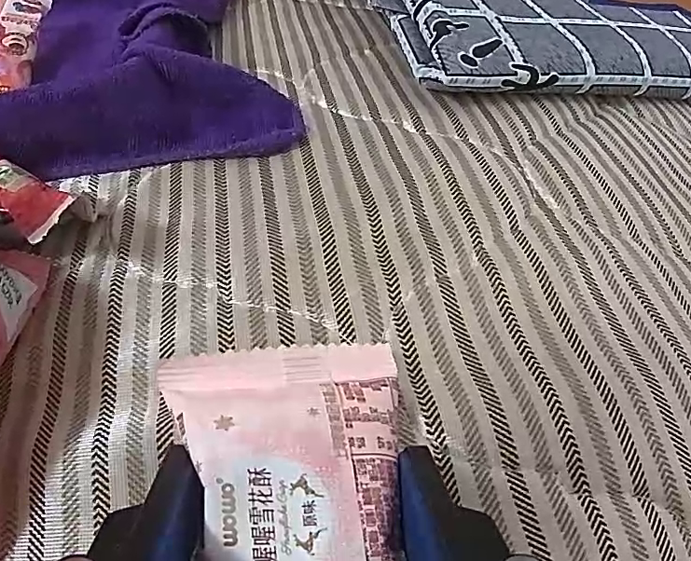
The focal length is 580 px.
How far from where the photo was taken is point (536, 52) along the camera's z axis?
0.23 metres

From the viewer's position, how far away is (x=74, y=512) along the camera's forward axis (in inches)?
4.37

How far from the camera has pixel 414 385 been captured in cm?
14.2

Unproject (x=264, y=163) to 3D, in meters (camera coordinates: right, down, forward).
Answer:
(-0.029, -0.043, 0.205)

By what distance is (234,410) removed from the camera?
111mm

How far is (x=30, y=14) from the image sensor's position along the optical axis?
249 mm

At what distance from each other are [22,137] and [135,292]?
8.2 centimetres

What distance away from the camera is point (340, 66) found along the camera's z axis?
26.5 cm

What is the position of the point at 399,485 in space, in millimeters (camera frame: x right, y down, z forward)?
(11, 40, 106)

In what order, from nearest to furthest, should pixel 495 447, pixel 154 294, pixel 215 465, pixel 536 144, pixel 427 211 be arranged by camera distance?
1. pixel 215 465
2. pixel 495 447
3. pixel 154 294
4. pixel 427 211
5. pixel 536 144

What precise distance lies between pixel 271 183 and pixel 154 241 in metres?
0.05

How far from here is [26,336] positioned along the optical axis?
14.6cm

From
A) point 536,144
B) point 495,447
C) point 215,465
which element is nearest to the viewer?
point 215,465

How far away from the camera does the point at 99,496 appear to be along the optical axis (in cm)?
11.5

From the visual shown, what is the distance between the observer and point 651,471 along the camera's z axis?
4.92 inches

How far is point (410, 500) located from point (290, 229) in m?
0.10

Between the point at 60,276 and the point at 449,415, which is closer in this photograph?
the point at 449,415

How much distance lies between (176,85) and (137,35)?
0.04 metres

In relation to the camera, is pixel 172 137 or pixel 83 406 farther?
pixel 172 137

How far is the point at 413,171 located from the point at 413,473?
0.412 feet

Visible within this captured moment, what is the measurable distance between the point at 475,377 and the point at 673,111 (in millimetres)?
223

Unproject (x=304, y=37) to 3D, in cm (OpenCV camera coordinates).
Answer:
(-2.0, -13.1, 29.0)

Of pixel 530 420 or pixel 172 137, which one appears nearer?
pixel 530 420
